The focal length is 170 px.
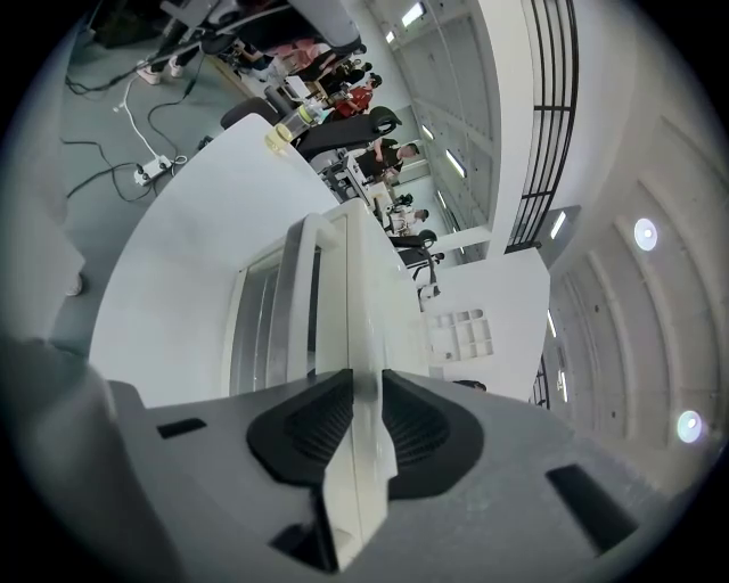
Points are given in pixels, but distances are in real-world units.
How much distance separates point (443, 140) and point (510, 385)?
5936 millimetres

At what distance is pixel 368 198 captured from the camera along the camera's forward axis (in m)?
2.271

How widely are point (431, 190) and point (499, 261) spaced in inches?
153.20

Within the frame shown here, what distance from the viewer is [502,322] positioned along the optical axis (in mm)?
2745

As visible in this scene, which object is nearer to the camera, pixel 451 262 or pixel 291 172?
pixel 291 172

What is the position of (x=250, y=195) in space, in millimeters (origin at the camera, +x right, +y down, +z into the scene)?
(-267, -207, 322)

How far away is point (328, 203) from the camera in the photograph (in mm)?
648

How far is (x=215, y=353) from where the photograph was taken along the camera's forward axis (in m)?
0.208

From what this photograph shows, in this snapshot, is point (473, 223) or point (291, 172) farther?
point (473, 223)

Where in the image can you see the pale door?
(342, 296)

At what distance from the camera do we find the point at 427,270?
272.4cm

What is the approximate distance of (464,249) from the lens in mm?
5419

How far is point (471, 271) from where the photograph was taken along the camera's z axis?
11.384ft

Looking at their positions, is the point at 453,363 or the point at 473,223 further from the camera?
the point at 473,223

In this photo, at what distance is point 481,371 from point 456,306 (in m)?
1.360

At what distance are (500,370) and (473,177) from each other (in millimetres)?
4016

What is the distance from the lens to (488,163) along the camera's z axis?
222.8 centimetres

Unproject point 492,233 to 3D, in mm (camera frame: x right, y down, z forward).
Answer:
(2395, -978, 2744)
